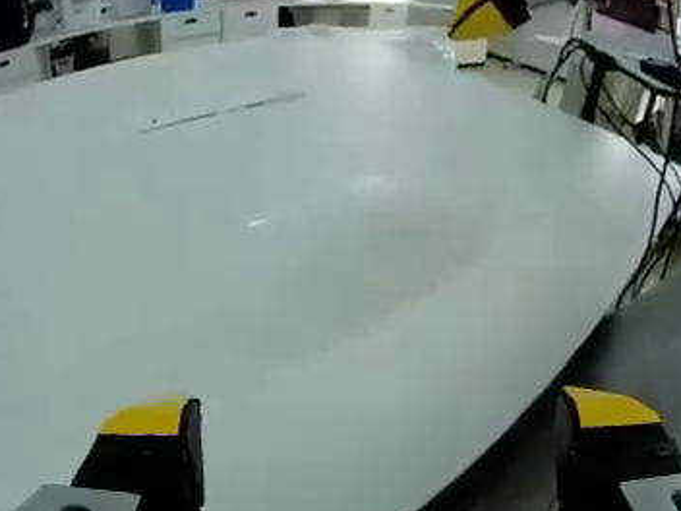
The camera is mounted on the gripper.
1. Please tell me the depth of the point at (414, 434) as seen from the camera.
21.8cm
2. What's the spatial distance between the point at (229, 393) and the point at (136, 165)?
34.6cm
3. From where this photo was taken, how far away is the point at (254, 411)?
22.7cm
